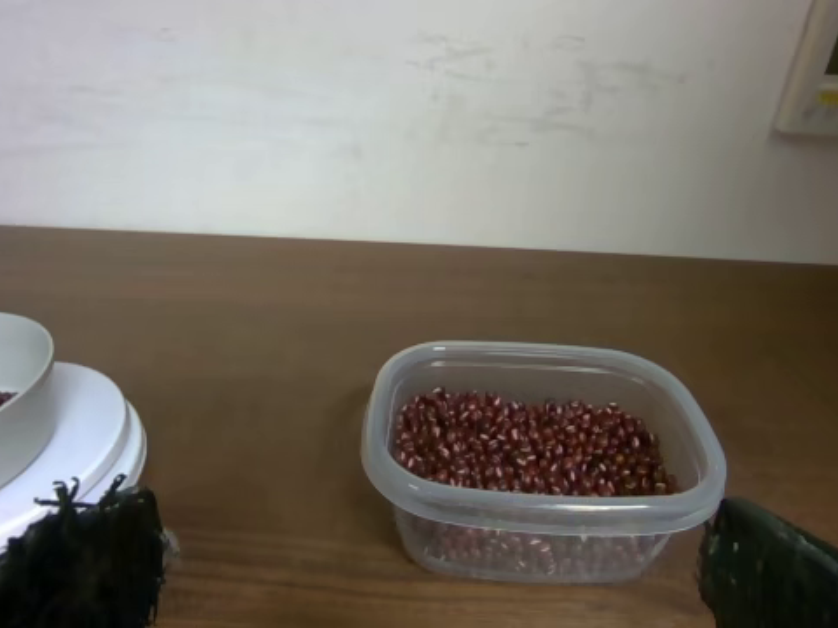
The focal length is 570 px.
In the left-right direction, the bowl at (473,532) is displaced from the claw by 1.4 cm right.
In the pointing direction, the distance still to close between the jaws and the bowl at (473,532) is 10.8 cm.
